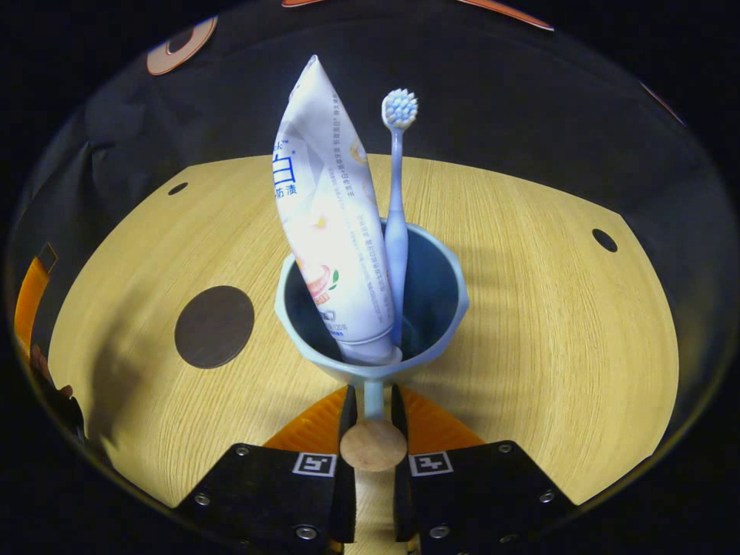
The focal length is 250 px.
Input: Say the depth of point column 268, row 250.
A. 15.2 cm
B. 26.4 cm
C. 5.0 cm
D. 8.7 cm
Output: B.
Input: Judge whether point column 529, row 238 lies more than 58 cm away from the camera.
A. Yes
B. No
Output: B.
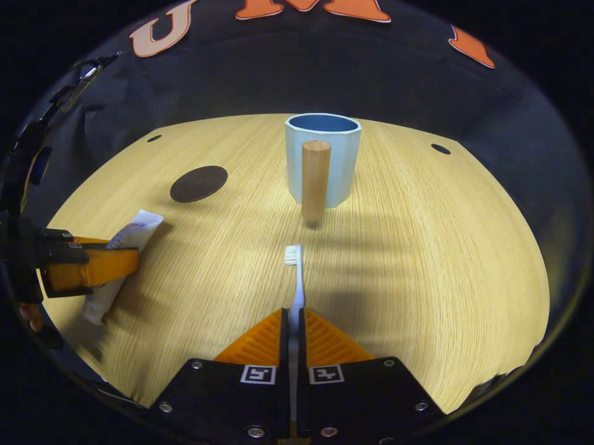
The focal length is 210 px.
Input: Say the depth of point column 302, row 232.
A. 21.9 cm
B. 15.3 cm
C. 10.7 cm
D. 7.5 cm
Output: A.
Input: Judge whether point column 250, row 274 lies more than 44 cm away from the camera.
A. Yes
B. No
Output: B.
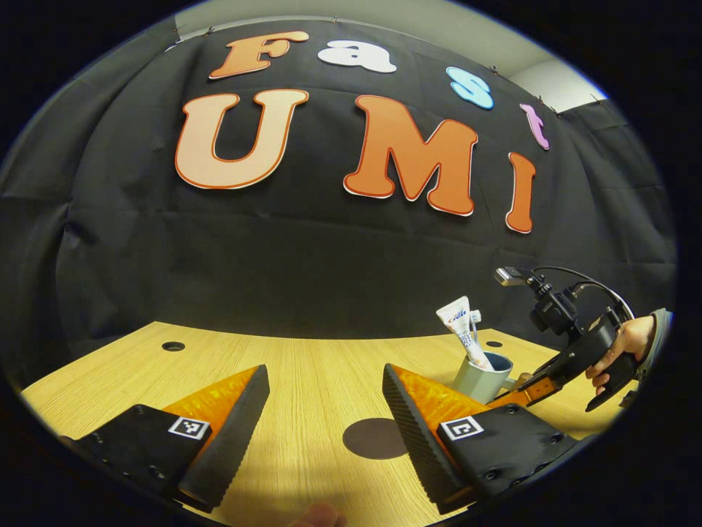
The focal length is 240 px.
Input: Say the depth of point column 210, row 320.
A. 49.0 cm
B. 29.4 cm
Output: A.
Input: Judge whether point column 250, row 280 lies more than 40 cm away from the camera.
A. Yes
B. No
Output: A.
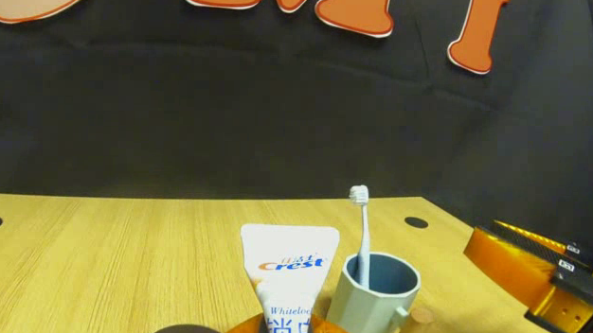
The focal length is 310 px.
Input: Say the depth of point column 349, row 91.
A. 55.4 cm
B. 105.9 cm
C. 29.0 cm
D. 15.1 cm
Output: A.
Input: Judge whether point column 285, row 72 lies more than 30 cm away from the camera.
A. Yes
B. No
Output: A.
